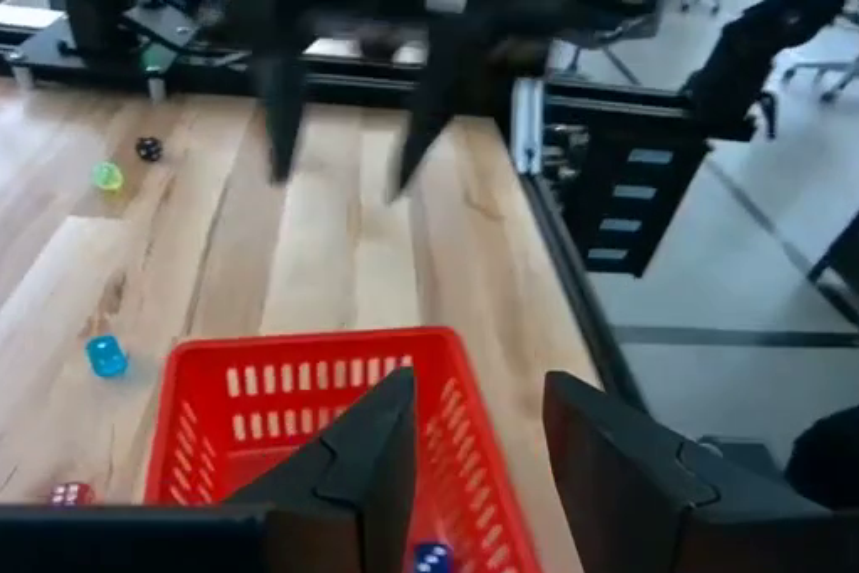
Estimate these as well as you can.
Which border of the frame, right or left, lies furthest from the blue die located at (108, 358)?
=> right
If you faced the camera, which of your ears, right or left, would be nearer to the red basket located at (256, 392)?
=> right
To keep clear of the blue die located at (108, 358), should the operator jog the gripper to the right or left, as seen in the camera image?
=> right
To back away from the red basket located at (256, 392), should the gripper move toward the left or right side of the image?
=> right
